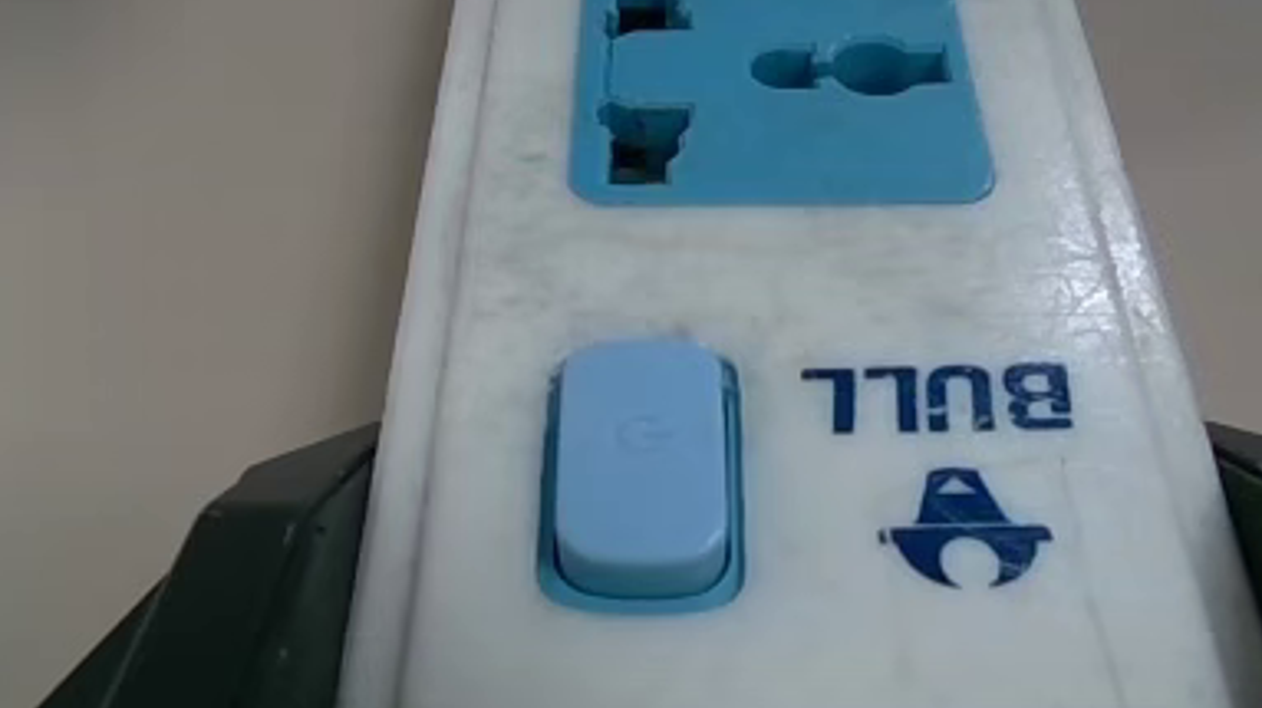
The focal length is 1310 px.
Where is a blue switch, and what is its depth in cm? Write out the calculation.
Location: (640, 452)
Edges: (551, 469), (733, 469)
Span in the image = 733 − 551 = 182 px
True span ≈ 1.1 cm
Distance from the camera = focal length × true span ÷ span in the image = 1310 × 1.1 ÷ 182 = 7.9 cm
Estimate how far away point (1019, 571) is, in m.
0.079
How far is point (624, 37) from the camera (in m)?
0.111
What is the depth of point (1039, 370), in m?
0.088
